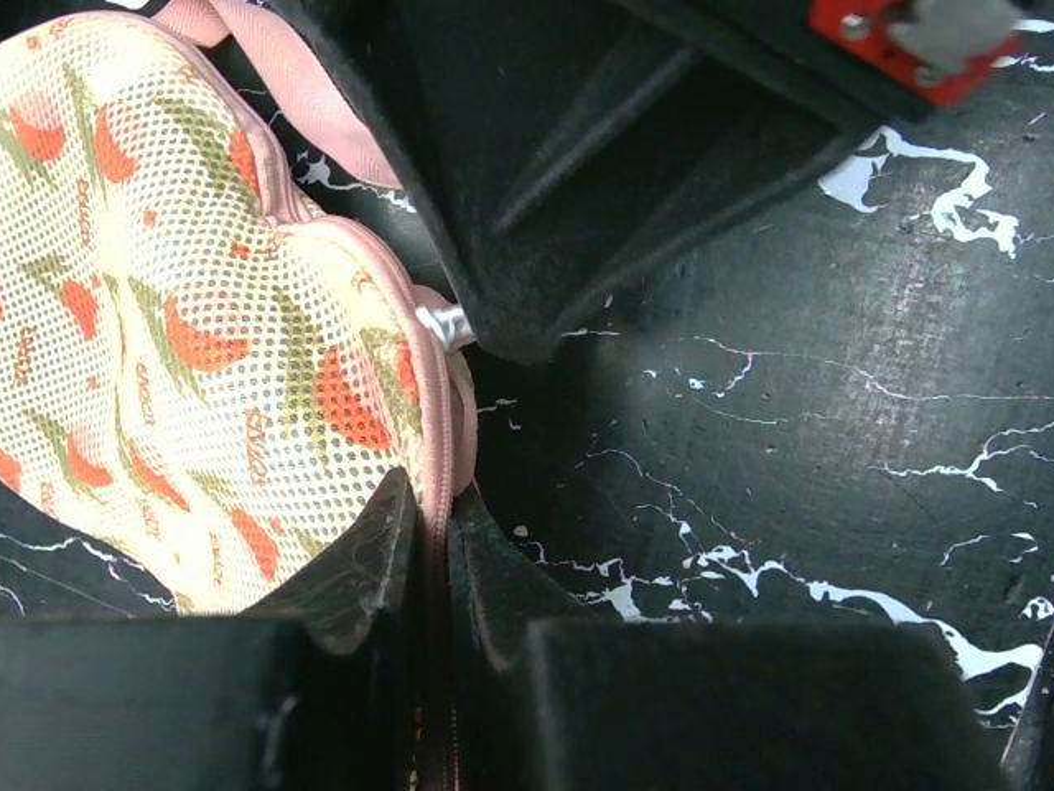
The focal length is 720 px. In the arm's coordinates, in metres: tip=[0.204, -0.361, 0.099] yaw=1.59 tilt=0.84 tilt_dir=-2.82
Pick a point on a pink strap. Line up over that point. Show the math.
Pink strap: pixel (356, 155)
Where the gripper would land: (524, 440)
Gap right in the image ≈ -0.056 m
Gap up in the image ≈ 0.093 m
Image right, in the arm's axes = (cos(yaw), sin(yaw)) = (cos(1.59), sin(1.59)) = (-0.019, 1.000)
Image up, in the arm's axes = (-sin(yaw), cos(yaw)) = (-1.000, -0.019)
Move = gap right * image right + gap up * image up = -0.056 * (-0.019, 1.000) + 0.093 * (-1.000, -0.019) = (-0.092, -0.058) m
New position = tip + move = (0.204, -0.361) + (-0.092, -0.058) = (0.112, -0.419) m
Distance to move = sqrt((-0.092)^2 + (-0.058)^2) = 0.109 m
Already lined up (within 0.02 m)? 0.109 >= 0.02, so no
